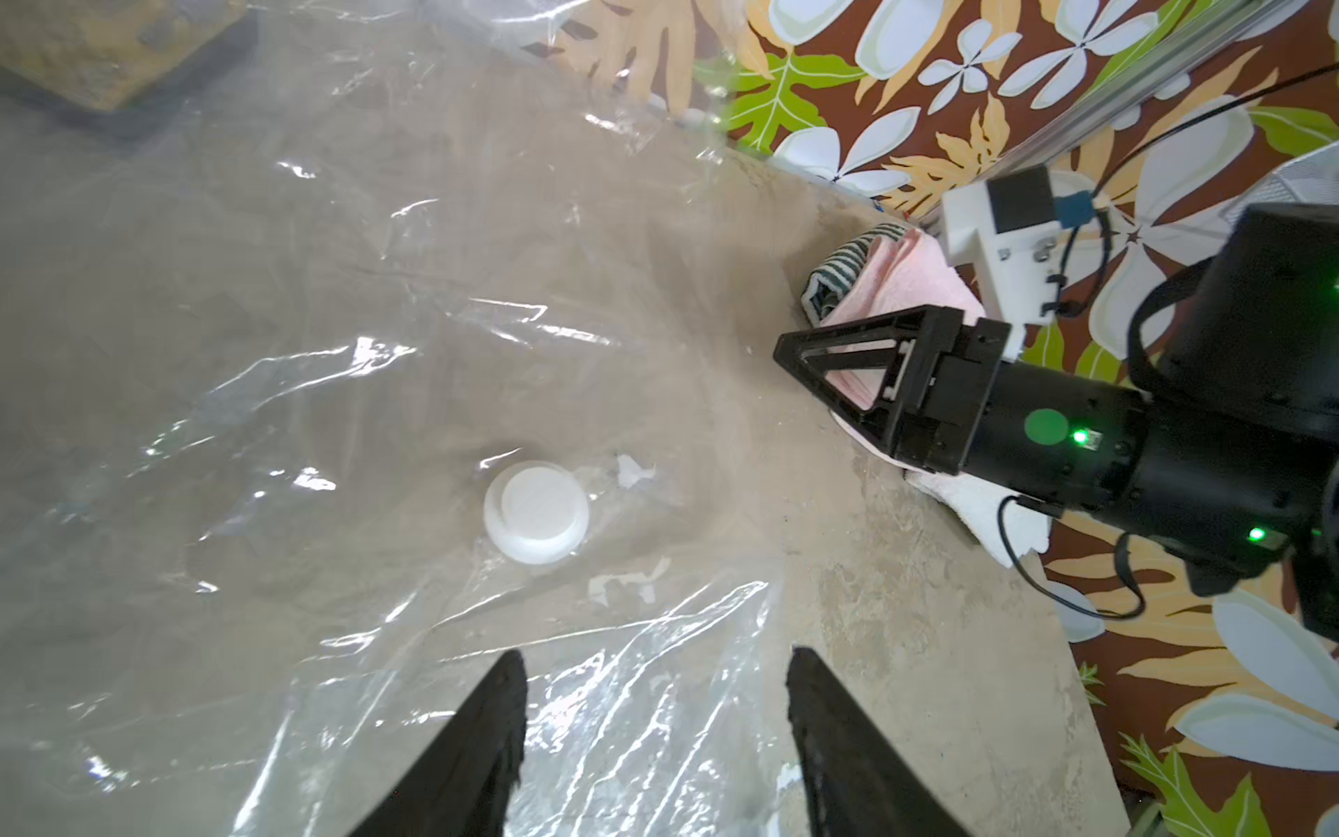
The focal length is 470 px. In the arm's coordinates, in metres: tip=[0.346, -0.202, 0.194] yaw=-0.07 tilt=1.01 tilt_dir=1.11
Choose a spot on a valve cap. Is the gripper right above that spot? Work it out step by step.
Valve cap: at (535, 511)
Spot straight below the gripper: (480, 656)
Error right in the image ~ 0.011 m
Error up in the image ~ 0.064 m
Image right, in the arm's axes = (cos(yaw), sin(yaw)) = (cos(-0.07), sin(-0.07)) = (0.998, -0.070)
Image up, in the arm's axes = (-sin(yaw), cos(yaw)) = (0.070, 0.998)
Move = error right * image right + error up * image up = 0.011 * (0.998, -0.070) + 0.064 * (0.070, 0.998) = (0.015, 0.063) m
Goal = tip + move = (0.346, -0.202) + (0.015, 0.063) = (0.361, -0.139) m
Distance to move = sqrt(0.015**2 + 0.063**2) = 0.065 m
Lined up (within 0.02 m)? 0.065 >= 0.02, so no
